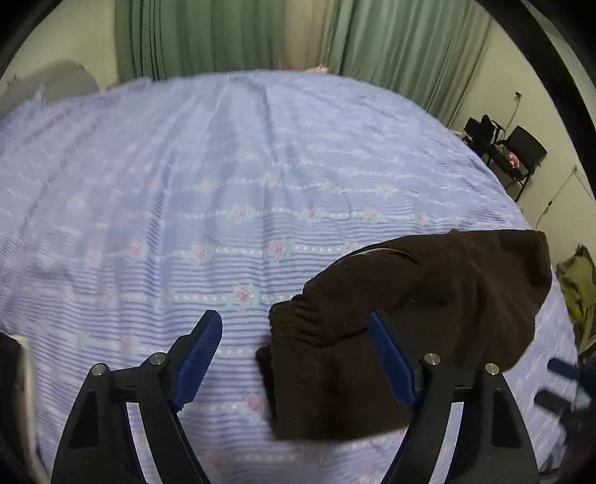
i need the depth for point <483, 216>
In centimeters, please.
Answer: 36.2 centimetres.
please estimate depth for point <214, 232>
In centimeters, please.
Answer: 24.2 centimetres.
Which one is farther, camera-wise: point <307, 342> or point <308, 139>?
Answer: Point <308, 139>.
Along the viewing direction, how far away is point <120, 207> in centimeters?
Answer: 23.9 centimetres.
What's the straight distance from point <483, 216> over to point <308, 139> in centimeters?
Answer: 39.9 centimetres.
